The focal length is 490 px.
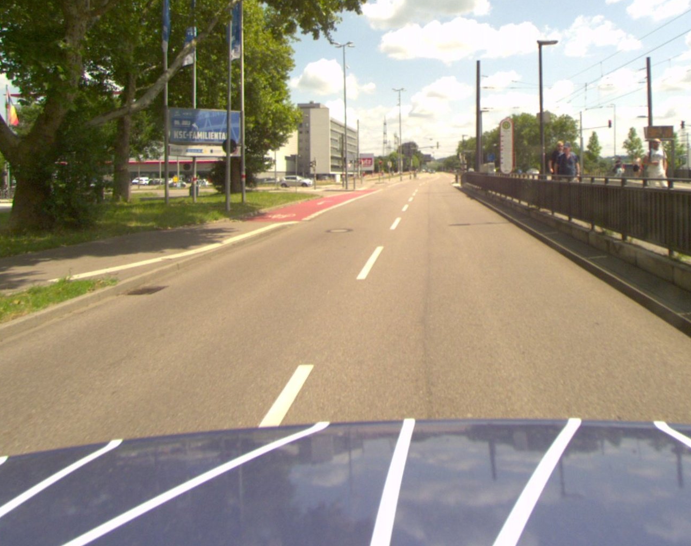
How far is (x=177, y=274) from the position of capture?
891 cm

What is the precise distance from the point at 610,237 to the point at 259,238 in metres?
8.48

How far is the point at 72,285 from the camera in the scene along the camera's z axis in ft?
26.8

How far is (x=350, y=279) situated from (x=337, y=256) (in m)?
2.18

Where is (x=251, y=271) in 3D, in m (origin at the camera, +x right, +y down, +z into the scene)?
(-1.57, -0.07, 8.98)

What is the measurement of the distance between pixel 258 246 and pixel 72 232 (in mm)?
4599

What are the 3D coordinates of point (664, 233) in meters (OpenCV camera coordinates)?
(3.89, -0.44, 5.54)

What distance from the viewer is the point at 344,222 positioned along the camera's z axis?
16.8 m

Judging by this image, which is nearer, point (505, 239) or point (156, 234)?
point (505, 239)

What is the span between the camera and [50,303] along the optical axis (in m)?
7.12

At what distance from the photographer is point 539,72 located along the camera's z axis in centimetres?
1199

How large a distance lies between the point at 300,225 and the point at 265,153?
24.6 m

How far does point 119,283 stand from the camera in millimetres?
8162

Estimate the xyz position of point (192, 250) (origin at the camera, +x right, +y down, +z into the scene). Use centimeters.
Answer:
(-320, -55, 1111)

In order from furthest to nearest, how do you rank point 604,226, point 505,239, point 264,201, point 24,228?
point 264,201, point 24,228, point 505,239, point 604,226

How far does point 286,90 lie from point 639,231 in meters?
38.8

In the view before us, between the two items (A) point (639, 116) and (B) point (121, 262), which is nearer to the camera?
(B) point (121, 262)

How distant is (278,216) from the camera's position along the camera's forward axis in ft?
64.4

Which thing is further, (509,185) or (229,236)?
(509,185)

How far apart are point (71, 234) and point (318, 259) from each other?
6.80 meters

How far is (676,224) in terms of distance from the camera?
519cm

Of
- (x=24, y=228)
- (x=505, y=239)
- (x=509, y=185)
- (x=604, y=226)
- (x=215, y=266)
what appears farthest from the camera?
(x=509, y=185)

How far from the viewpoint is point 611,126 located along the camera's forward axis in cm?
4664
